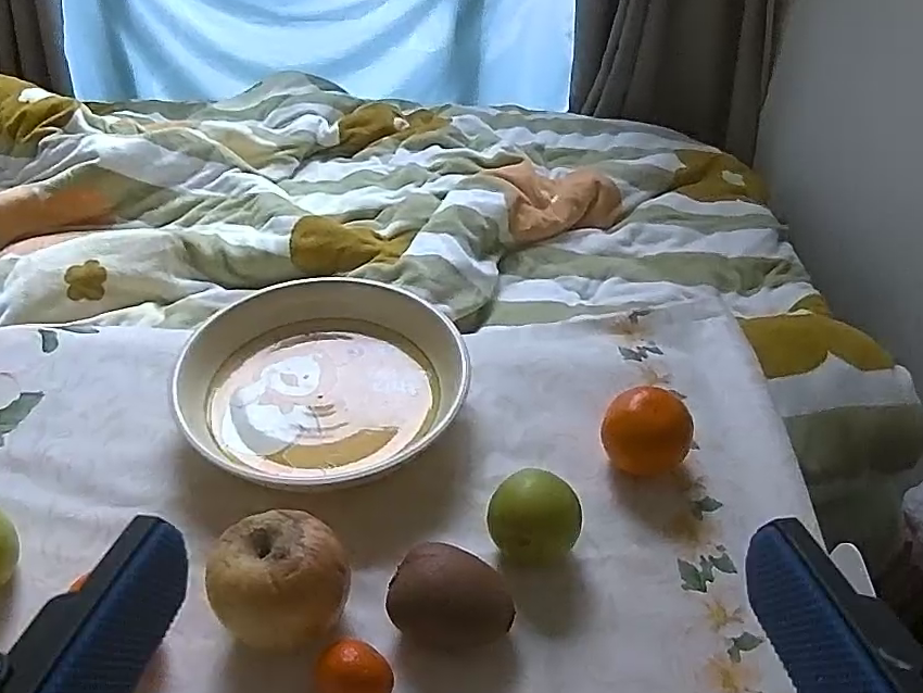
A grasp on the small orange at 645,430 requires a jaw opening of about 2.3 inches.
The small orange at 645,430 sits 15.3 inches from the camera.
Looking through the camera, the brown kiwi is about 12.0 inches away.
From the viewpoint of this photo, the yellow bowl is 18.1 inches away.
